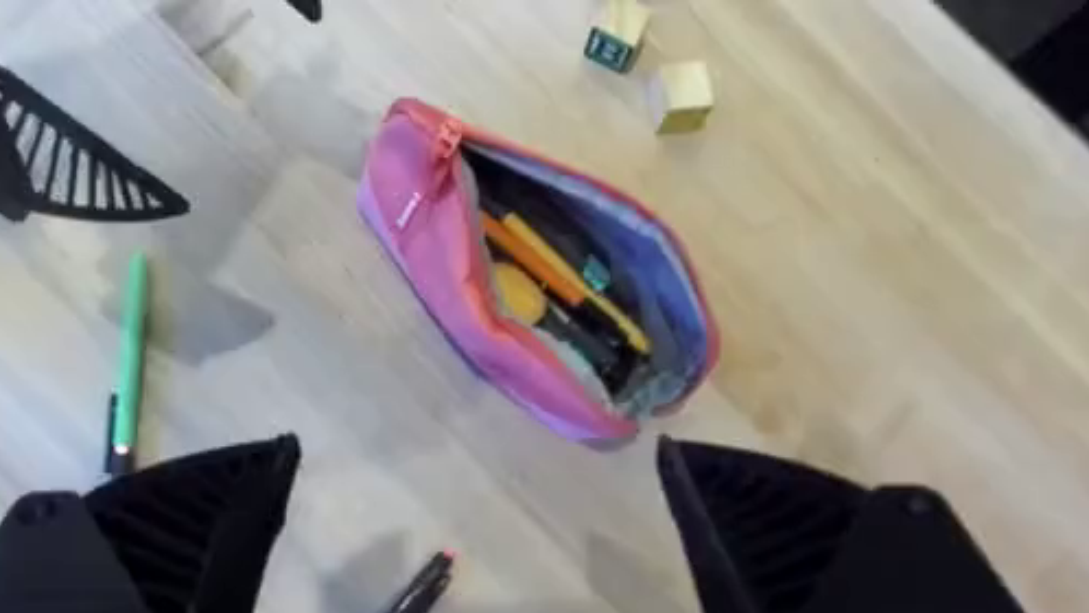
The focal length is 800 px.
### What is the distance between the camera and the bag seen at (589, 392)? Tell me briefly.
15.4 inches.

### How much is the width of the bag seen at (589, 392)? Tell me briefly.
4.3 inches

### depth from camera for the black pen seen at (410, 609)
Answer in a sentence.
The camera is 17.1 inches from the black pen seen at (410, 609).

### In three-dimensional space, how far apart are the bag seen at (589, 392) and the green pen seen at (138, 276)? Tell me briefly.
~10.4 inches

